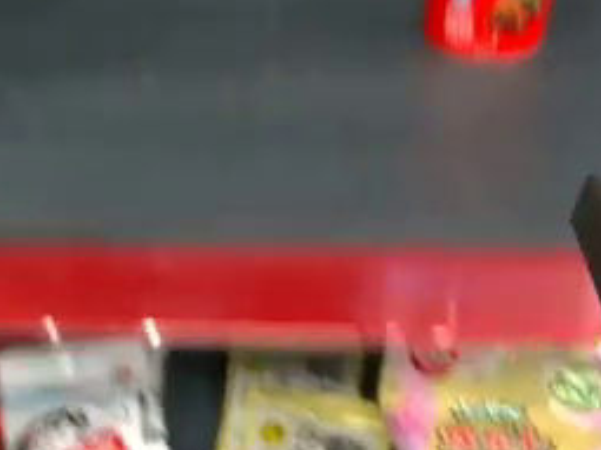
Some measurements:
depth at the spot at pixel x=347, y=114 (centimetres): 40.0
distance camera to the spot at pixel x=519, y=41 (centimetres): 43.1
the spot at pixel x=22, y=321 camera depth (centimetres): 32.5
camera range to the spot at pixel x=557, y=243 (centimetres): 32.4
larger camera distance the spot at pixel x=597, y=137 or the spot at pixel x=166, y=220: spot at pixel x=597, y=137
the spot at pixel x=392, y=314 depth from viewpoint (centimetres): 32.7
